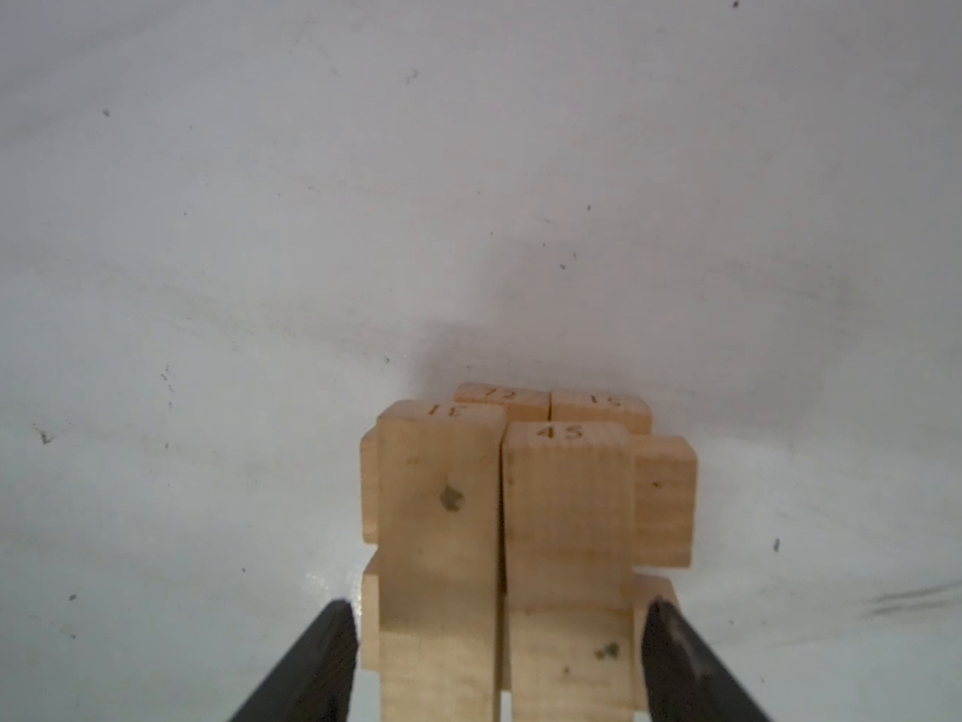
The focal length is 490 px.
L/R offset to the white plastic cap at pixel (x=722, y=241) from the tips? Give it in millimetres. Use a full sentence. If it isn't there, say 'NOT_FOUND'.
NOT_FOUND
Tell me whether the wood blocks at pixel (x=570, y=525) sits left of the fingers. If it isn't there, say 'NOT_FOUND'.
Nope.
